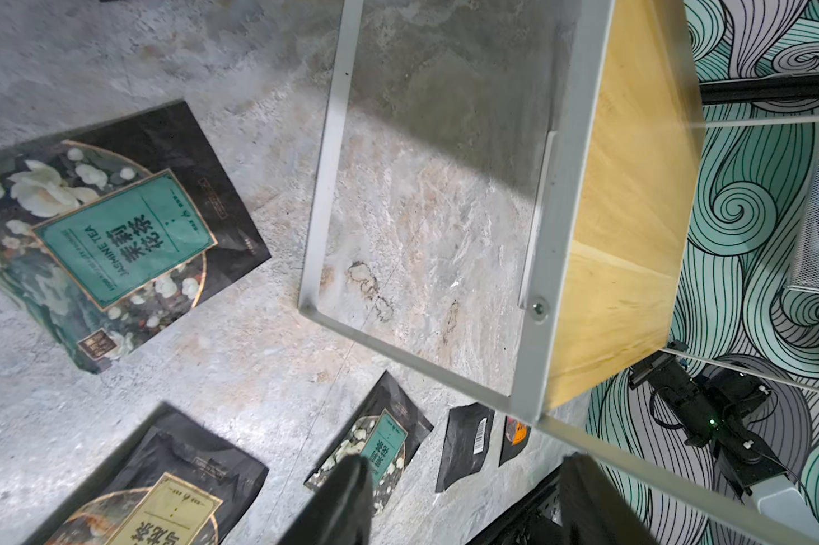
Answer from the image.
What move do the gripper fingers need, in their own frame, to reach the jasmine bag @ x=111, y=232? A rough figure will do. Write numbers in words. Left: one hundred forty-five millimetres, then up: twenty-nine millimetres, then forward: eighty millimetres
